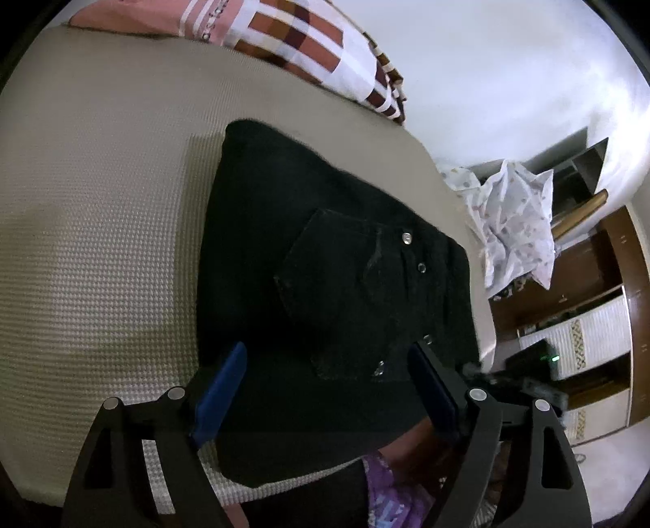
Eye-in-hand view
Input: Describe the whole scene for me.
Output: A folded dark garment with a pocket and metal buttons lies on a textured, padded surface, with the gripper's two jaws reaching in from the bottom. A checked, patterned cloth item sits at the top edge. In the background there are a pale wall, wooden furniture with light panels and a crumpled white printed cloth or bag.
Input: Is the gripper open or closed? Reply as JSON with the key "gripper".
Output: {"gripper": "open"}
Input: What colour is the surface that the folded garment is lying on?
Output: Beige
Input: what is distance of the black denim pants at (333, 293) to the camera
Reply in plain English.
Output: Roughly 156 mm from the viewpoint.
